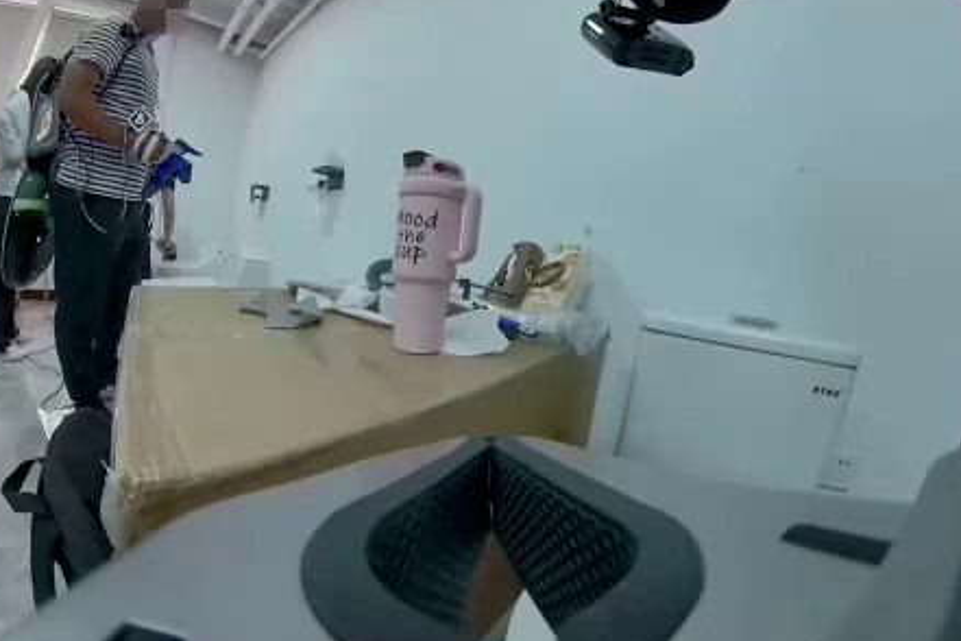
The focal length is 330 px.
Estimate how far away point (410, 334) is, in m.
0.429
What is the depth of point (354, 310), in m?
0.595
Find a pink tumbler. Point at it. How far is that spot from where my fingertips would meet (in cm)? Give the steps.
Where the fingertips would meet: pixel (512, 432), depth ≈ 11.0 cm
Pink tumbler: pixel (426, 251), depth ≈ 41.2 cm
Ahead = object depth − fingertip depth = 41.2 − 11.0 = 30.2 cm
Right of the fingertips ≈ -8.9 cm
Down from the fingertips ≈ -9.1 cm
Total distance = √(ahead² + right² + down²) = √(30.2² + (-8.9)² + (-9.1)²) = 32.8 cm
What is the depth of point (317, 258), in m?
1.616
